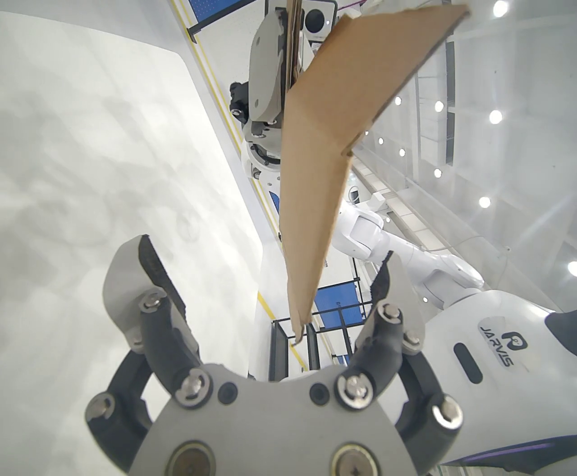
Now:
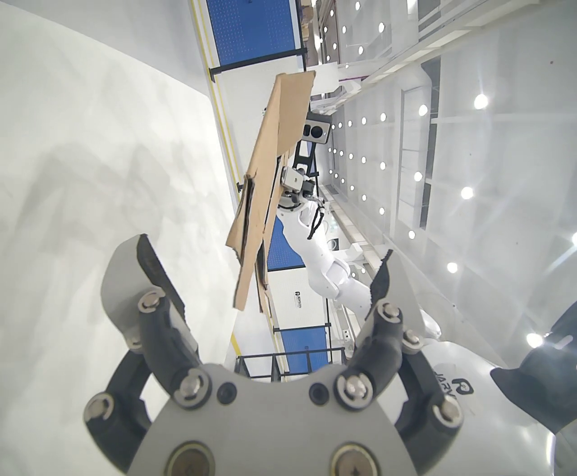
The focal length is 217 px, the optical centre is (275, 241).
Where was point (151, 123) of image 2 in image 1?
[108, 97]
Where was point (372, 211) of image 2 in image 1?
[391, 154]
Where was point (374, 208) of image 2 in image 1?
[393, 150]
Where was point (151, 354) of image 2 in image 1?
on the gripper
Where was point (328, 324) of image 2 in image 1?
[357, 279]
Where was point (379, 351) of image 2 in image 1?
on the gripper
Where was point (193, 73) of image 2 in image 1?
[172, 38]
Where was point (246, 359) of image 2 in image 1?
[280, 322]
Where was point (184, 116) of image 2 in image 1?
[151, 80]
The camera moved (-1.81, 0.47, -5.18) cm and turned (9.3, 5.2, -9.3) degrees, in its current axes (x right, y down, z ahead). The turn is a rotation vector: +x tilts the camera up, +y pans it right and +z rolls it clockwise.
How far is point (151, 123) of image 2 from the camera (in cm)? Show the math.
Same point in image 1: (108, 97)
Lens distortion: too large to triangulate
Estimated depth ~ 31.4 cm
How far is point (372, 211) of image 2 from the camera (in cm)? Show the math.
Same point in image 1: (391, 154)
Lens distortion: small
Without the rotation = (391, 154) rotated by (-9.3, -5.2, 9.3) degrees = (371, 212)
Shift in x = 371 - 372 = -1 px, too small to triangulate
Estimated depth ~ 628.0 cm
